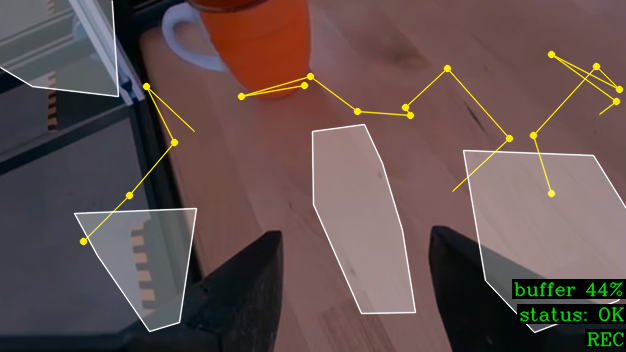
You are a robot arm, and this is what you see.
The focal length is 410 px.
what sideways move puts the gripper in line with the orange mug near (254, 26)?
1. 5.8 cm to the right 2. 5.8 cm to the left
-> 2. 5.8 cm to the left
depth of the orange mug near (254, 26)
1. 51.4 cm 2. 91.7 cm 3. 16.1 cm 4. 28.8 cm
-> 4. 28.8 cm
